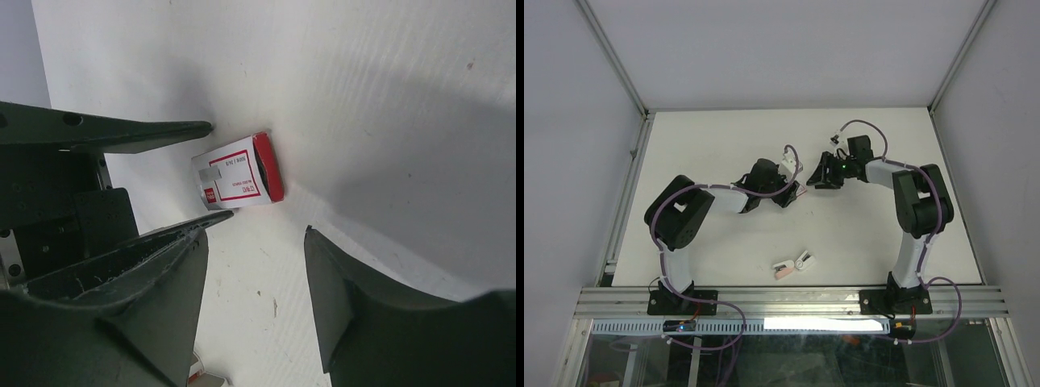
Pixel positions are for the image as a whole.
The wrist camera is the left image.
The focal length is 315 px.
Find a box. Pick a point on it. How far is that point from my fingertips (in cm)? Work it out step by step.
Where the fingertips would meet: pixel (256, 233), depth ~ 14.9 cm
Box: pixel (238, 182), depth ~ 18.5 cm
Forward = object depth - fingertip depth = 18.5 - 14.9 = 3.6 cm
Right of the fingertips ~ -1.1 cm
Down from the fingertips ~ -2.6 cm
Distance = sqrt(forward**2 + right**2 + down**2) = sqrt(3.6**2 + (-1.1)**2 + (-2.6)**2) = 4.6 cm
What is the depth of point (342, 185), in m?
0.148
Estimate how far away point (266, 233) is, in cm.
20.0
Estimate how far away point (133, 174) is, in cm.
35.0
